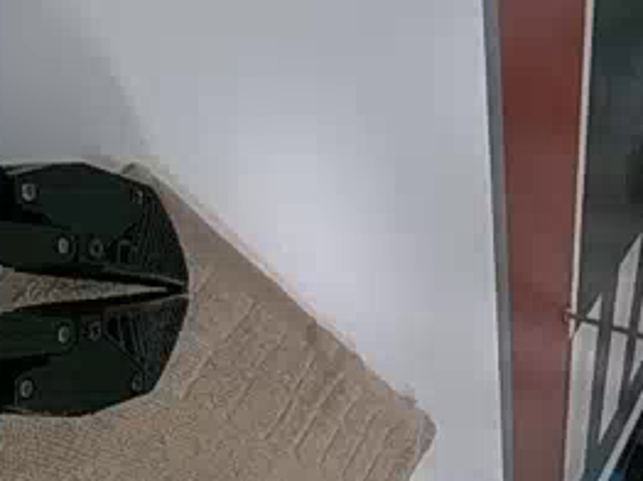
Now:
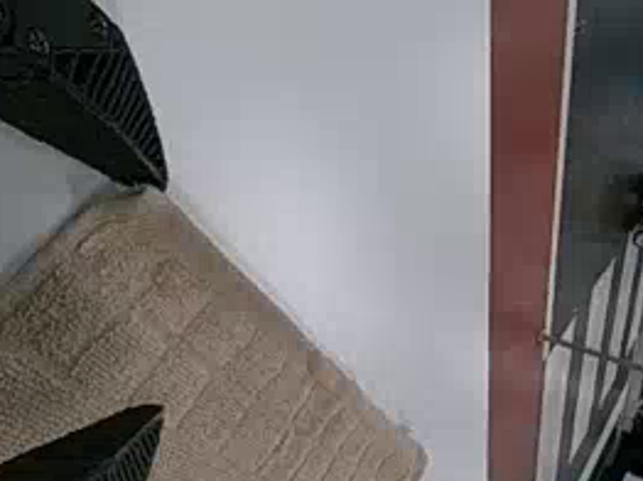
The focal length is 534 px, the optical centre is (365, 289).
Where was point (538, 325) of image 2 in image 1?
[563, 302]
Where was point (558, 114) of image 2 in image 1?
[578, 87]
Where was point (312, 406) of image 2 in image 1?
[314, 376]
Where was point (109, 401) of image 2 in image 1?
hidden
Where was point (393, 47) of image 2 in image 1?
[379, 31]
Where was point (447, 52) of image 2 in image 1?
[436, 32]
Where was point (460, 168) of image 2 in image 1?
[455, 145]
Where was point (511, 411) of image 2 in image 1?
[538, 390]
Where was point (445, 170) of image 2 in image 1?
[439, 148]
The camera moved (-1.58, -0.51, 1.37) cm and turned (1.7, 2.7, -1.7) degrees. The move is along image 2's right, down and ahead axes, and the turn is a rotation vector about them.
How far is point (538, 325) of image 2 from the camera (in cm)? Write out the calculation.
Same point in image 1: (563, 302)
Lens distortion: small
Corrected for the turn = (563, 302) rotated by (-1.7, -2.7, 1.7) degrees = (534, 323)
Shift in x = 534 - 538 = -4 px, too small to triangulate
Estimated depth ≈ 339.6 cm
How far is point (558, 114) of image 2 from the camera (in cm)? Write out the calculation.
Same point in image 1: (578, 87)
Lens distortion: small
Corrected for the turn = (578, 87) rotated by (-1.7, -2.7, 1.7) degrees = (553, 114)
Shift in x = 553 - 558 = -5 px, too small to triangulate
Estimated depth ≈ 271.3 cm
